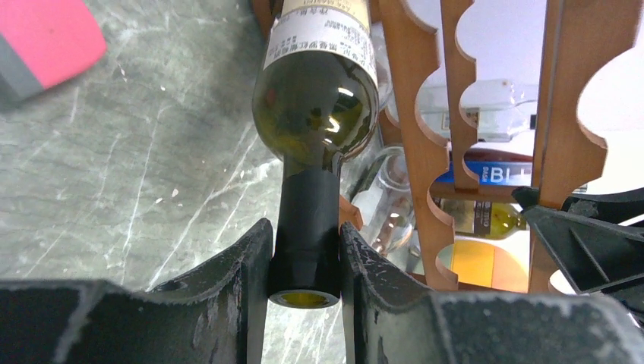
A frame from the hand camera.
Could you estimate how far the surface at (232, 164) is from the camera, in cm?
around 27.7 centimetres
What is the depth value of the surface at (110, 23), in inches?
around 7.4 inches
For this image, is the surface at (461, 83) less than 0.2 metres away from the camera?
nope
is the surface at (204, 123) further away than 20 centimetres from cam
yep
